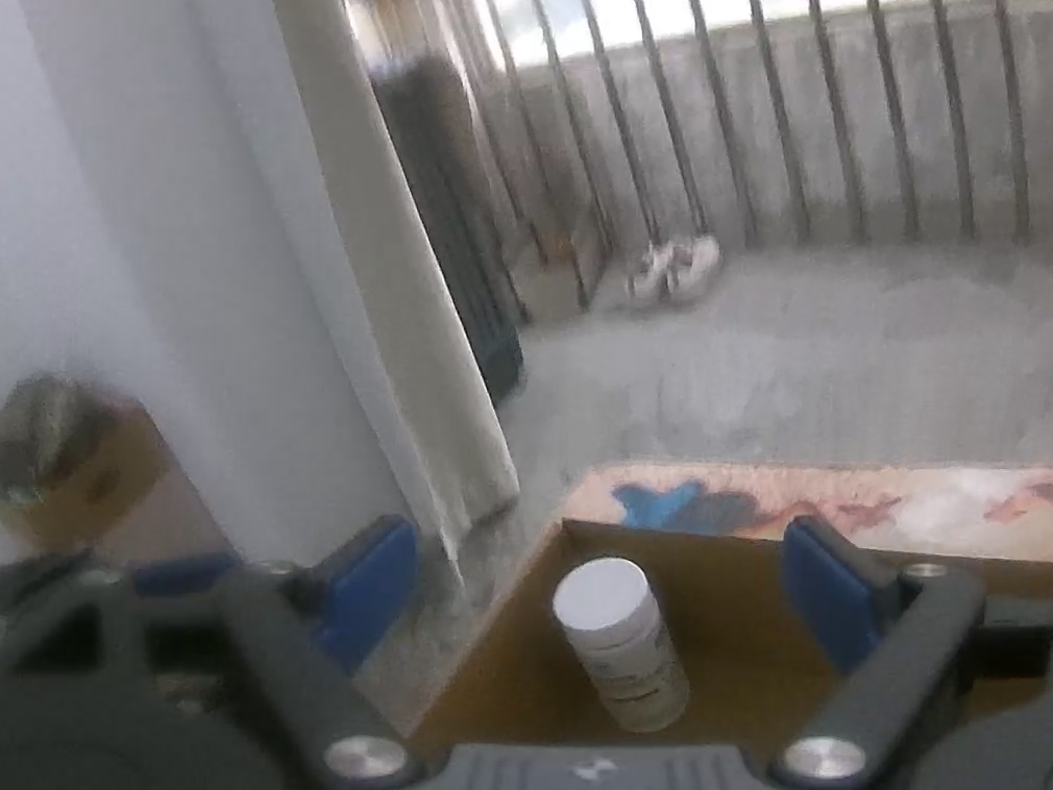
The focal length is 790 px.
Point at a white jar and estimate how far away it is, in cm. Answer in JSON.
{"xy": [610, 619], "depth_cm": 40.5}
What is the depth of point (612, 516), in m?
0.65
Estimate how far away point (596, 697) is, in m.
0.49
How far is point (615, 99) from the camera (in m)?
2.18
